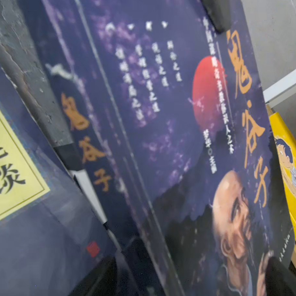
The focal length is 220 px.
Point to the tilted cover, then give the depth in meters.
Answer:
[180,149], 0.070 meters

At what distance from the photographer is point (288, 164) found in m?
0.295

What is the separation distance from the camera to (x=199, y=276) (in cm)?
7.1

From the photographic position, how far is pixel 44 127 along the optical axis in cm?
19.0

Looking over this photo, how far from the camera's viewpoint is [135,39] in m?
0.062

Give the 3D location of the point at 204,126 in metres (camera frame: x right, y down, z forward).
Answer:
(0.022, -0.008, 0.082)

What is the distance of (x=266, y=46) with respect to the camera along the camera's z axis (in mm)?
501

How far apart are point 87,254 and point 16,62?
0.514ft

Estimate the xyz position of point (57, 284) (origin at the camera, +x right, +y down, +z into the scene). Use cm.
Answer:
(-4.3, 6.4, 12.4)

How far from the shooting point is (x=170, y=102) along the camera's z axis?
6.9 cm

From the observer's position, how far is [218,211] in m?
0.082

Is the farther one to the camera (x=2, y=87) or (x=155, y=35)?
(x=2, y=87)

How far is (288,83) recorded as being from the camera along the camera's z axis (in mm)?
198

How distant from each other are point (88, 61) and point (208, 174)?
53 millimetres

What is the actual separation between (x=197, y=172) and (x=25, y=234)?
10.0cm

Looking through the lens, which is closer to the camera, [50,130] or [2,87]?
[2,87]

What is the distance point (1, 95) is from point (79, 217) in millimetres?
82

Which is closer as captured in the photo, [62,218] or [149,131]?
[149,131]
